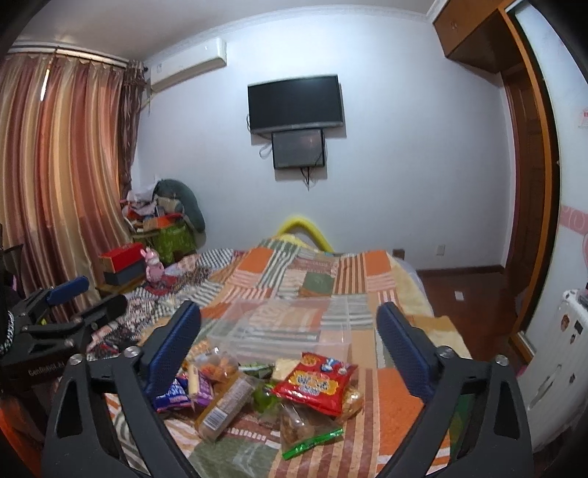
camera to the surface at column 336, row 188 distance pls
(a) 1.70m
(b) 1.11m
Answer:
(a) 1.70m
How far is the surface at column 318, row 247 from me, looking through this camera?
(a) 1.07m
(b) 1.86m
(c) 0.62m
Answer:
(b) 1.86m
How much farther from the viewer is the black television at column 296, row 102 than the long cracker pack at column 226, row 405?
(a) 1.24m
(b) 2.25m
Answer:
(a) 1.24m
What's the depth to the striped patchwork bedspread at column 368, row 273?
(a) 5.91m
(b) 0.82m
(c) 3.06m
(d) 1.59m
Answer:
(b) 0.82m
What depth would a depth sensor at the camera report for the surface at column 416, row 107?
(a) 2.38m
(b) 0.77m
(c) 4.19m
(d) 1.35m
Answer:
(d) 1.35m
